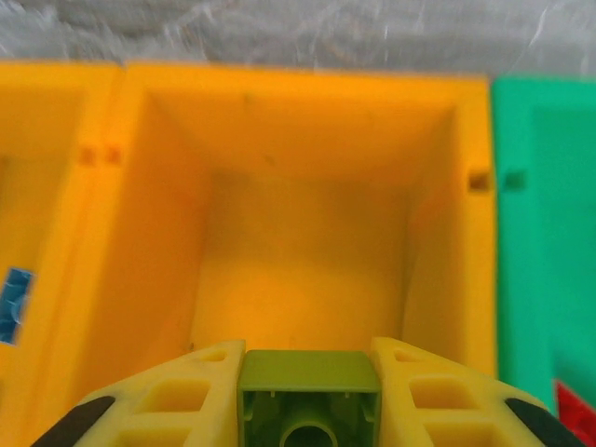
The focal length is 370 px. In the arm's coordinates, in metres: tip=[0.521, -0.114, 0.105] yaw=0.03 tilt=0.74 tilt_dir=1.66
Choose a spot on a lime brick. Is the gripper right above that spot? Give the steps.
Lime brick: at (310, 371)
Spot straight below the gripper: (307, 361)
Offset right in the image: about 0.001 m
Offset up in the image: about -0.001 m
Image right, in the arm's axes = (cos(yaw), sin(yaw)) = (cos(0.03), sin(0.03)) = (1.000, 0.030)
Image up, in the arm's axes = (-sin(yaw), cos(yaw)) = (-0.030, 1.000)
Move = offset right * image right + offset up * image up = 0.001 * (1.000, 0.030) + (-0.001) * (-0.030, 1.000) = (0.001, -0.001) m
Goal = tip + move = (0.521, -0.114) + (0.001, -0.001) = (0.522, -0.115) m
Length of the move = sqrt(0.001^2 + (-0.001)^2) = 0.001 m
Lined up (within 0.02 m)? 0.001 < 0.02, so yes
